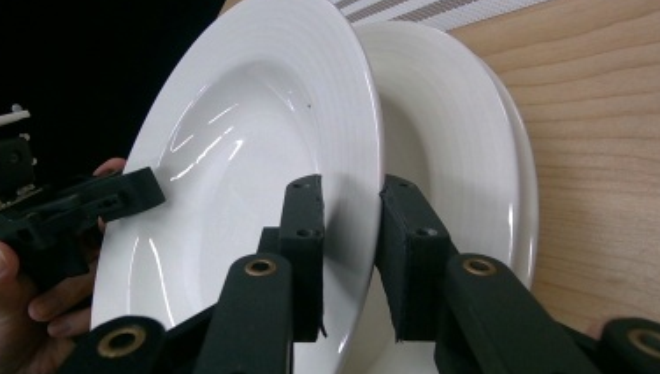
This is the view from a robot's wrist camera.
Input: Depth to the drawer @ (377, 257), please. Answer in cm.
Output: not in view
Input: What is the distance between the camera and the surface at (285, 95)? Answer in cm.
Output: 17.8cm
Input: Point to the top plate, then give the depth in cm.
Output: (244, 132), 21.0cm
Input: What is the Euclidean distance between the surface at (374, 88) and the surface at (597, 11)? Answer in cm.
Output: 11.6cm
